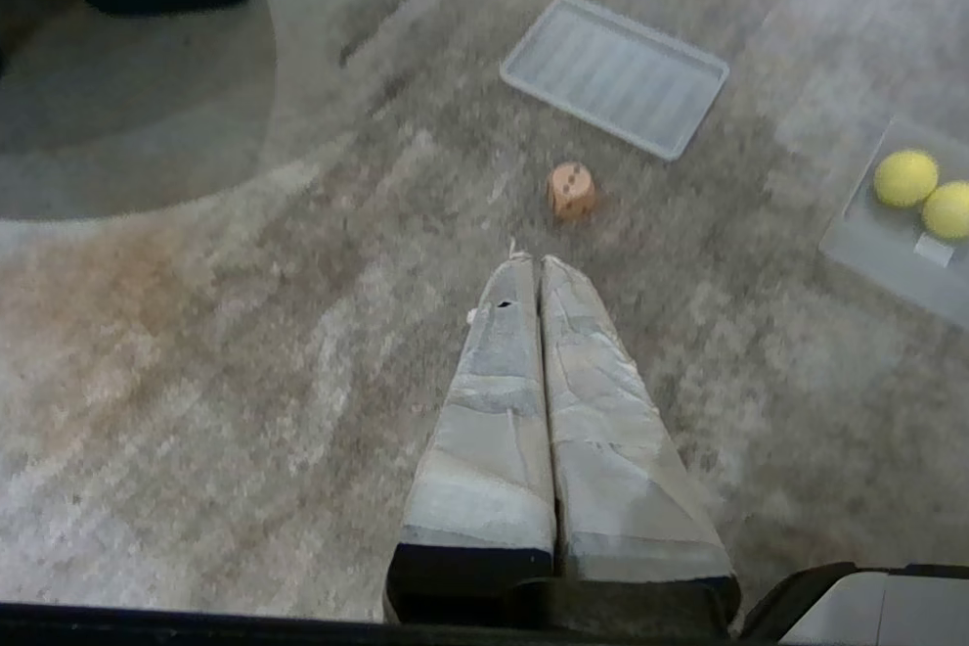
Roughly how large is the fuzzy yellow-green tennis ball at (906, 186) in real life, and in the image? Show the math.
Real size ≈ 6.8 cm
Edges: (906, 150), (906, 207)
Size in the image = 207 - 150 = 57 px
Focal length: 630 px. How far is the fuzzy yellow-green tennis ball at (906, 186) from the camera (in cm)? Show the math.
Distance from the camera = focal length * real size / size in the image = 630 * 6.8 / 57 = 75.2 cm
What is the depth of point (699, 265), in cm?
76.5
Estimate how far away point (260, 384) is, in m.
0.711
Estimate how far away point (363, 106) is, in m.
0.859
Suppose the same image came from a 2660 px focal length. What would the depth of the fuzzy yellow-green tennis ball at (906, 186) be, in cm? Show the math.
Distance from the camera = focal length * real size / size in the image = 2660 * 6.8 / 57 = 317.3 cm
